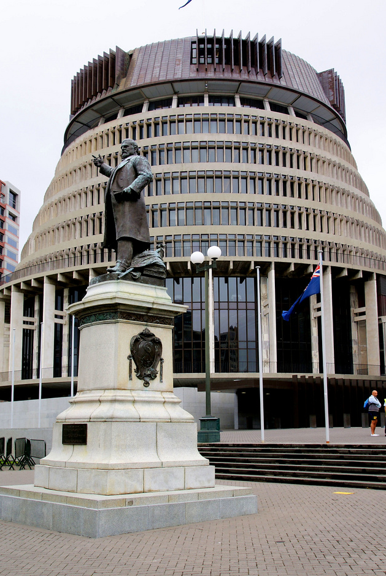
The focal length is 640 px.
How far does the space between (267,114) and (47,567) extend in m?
56.6

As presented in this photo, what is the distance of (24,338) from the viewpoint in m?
66.5

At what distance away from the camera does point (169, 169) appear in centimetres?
5791

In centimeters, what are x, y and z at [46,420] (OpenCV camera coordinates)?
(-958, 869, 4185)

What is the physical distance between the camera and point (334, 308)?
2418 inches

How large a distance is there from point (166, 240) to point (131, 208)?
4296cm

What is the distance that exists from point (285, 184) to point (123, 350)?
50.0 m

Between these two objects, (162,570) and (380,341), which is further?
(380,341)

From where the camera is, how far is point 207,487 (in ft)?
36.3

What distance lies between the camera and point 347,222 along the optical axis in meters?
60.8

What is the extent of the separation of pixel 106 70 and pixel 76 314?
58.7 meters

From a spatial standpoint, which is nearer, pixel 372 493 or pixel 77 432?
pixel 77 432

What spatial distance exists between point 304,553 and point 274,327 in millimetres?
46043

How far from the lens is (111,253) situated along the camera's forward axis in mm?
58334

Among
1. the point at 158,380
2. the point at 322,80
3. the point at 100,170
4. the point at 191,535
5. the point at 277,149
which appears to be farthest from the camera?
the point at 322,80

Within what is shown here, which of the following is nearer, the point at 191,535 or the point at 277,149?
the point at 191,535

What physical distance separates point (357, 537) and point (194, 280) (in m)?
48.6

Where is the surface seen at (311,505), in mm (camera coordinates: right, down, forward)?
(2306, 4240, 12456)

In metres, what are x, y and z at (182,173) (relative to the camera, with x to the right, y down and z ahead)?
(-0.95, -10.38, 57.66)

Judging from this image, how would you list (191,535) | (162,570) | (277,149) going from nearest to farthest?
1. (162,570)
2. (191,535)
3. (277,149)

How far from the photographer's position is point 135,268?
12035mm

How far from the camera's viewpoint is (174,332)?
5344 cm

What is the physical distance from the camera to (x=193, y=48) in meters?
63.5
